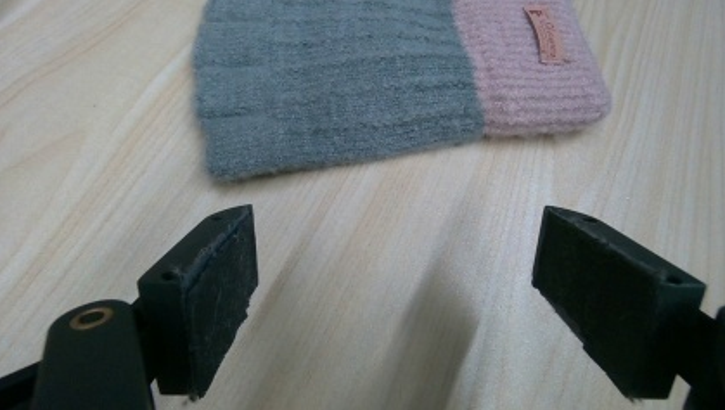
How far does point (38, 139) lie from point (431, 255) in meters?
0.140

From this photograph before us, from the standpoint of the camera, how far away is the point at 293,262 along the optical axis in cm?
12.1

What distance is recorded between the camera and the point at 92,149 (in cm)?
12.8

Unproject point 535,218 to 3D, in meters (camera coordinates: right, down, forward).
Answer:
(0.063, 0.005, 0.137)

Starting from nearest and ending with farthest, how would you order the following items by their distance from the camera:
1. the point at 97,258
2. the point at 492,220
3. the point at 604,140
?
1. the point at 97,258
2. the point at 492,220
3. the point at 604,140

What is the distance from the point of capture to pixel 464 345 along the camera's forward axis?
117mm

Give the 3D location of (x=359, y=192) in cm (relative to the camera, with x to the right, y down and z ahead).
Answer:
(-0.1, -0.4, 13.3)

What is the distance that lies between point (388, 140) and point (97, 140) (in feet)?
0.334

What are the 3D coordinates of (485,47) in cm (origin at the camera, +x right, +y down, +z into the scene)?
(4.8, -6.2, 14.6)

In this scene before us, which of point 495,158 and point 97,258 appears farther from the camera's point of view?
point 495,158

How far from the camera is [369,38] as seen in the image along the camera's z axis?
144 mm

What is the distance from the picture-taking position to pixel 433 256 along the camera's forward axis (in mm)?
127

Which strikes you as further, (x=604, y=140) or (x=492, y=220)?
(x=604, y=140)

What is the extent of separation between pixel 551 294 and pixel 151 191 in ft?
0.407

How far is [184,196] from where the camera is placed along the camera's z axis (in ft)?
0.413

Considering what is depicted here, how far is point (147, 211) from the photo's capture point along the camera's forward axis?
12.2cm

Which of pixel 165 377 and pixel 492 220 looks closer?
pixel 165 377

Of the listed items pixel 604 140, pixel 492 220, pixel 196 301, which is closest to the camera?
pixel 196 301

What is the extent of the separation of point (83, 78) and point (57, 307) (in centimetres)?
8.4

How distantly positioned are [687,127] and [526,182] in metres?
0.087

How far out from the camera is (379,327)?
0.117 metres

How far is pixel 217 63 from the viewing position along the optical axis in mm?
143

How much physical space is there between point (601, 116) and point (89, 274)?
0.616 ft
